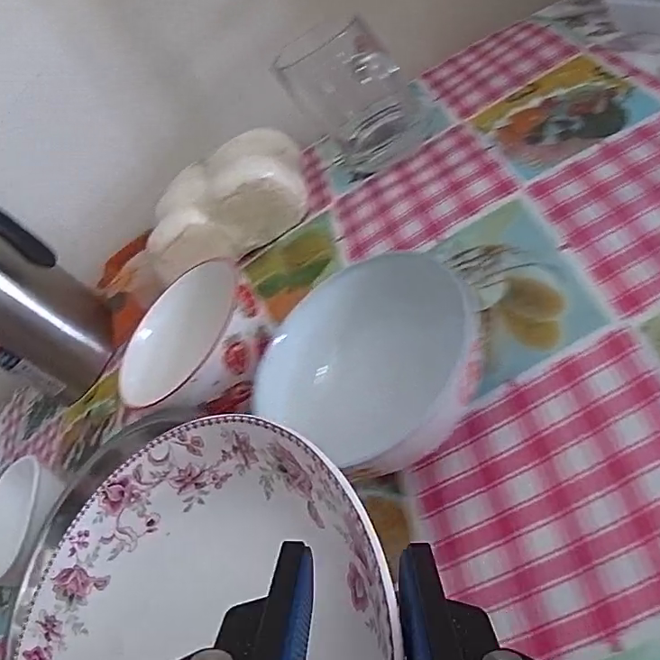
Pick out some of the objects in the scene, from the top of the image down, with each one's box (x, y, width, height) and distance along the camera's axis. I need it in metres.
- clear drinking glass: [273, 16, 148, 154], 0.350 m
- white bowl: [252, 252, 229, 221], 0.273 m

